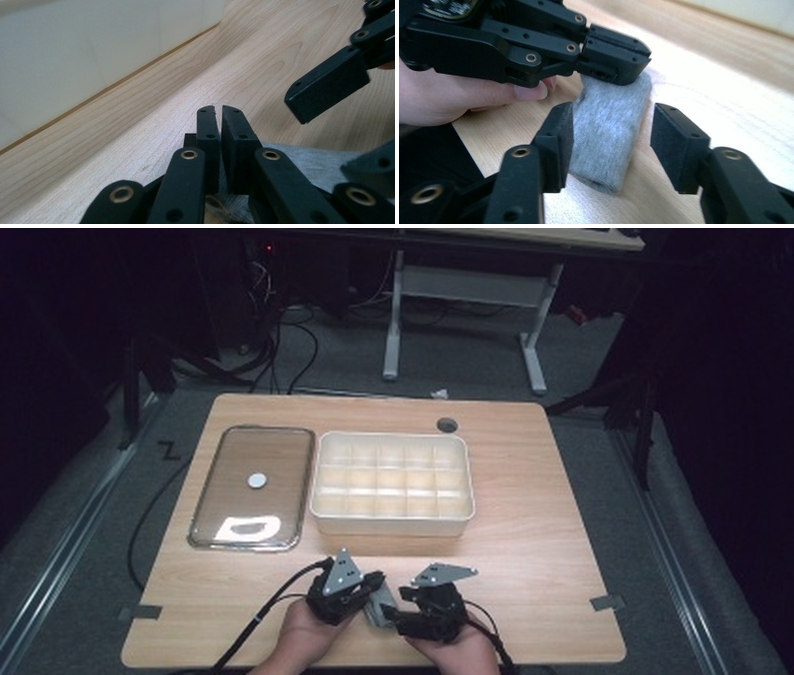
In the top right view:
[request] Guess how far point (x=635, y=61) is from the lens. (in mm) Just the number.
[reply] 119
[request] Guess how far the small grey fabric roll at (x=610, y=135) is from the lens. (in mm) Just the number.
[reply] 104
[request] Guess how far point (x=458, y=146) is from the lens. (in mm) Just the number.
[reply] 236
